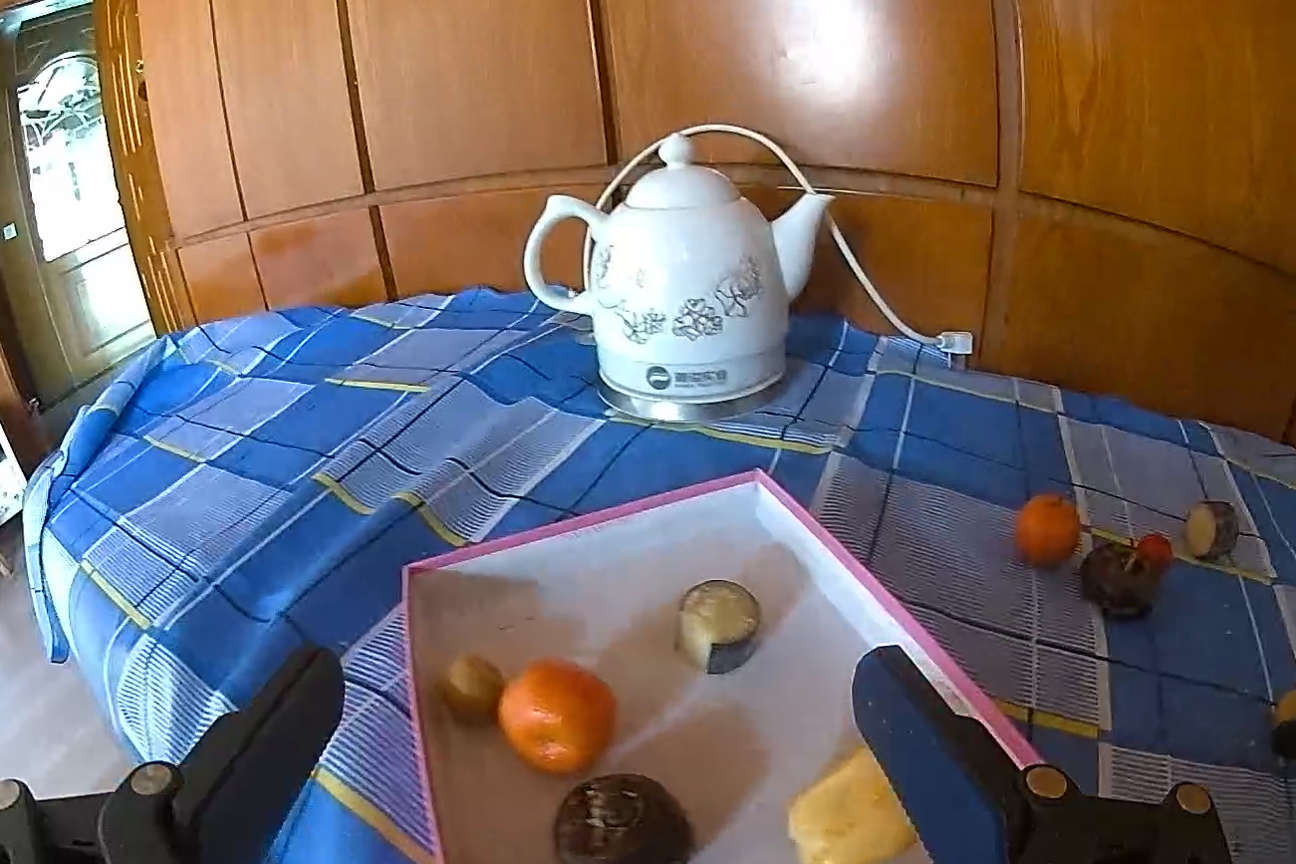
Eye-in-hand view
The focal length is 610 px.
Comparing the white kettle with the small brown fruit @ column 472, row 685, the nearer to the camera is the small brown fruit.
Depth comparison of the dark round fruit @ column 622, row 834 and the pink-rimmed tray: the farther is the pink-rimmed tray.
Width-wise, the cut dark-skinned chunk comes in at 0.03 m.
